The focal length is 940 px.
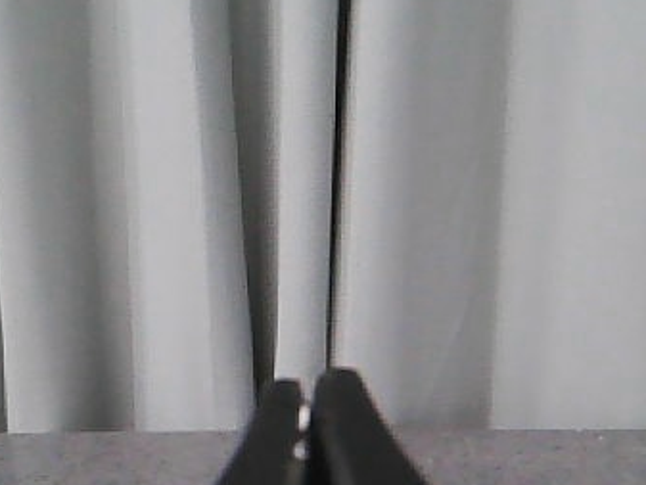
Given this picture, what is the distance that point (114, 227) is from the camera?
0.70 m

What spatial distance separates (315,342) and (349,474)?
596mm

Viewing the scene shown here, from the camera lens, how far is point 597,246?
672mm

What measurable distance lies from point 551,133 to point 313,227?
7.14 inches

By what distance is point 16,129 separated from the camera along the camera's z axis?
65.4cm

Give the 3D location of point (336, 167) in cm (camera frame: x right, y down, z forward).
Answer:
(0.9, -5.3, 66.4)

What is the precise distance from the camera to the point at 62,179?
68.3cm

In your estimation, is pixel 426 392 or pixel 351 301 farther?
pixel 426 392

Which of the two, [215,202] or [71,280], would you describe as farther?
[71,280]

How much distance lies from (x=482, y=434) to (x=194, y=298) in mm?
226

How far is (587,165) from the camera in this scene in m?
0.66

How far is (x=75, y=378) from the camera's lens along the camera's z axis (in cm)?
72.1

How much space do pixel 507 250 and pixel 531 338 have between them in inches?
2.68

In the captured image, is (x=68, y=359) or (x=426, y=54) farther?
(x=68, y=359)

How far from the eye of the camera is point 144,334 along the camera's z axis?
70.5cm

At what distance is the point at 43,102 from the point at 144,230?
0.12m

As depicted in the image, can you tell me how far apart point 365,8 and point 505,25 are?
10.7cm

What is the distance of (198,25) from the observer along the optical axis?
2.049ft

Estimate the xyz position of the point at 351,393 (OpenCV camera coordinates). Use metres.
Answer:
(0.003, 0.017, 0.107)

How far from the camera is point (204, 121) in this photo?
641 mm

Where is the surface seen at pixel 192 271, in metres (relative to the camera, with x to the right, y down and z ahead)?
(-0.093, 0.020, 0.671)
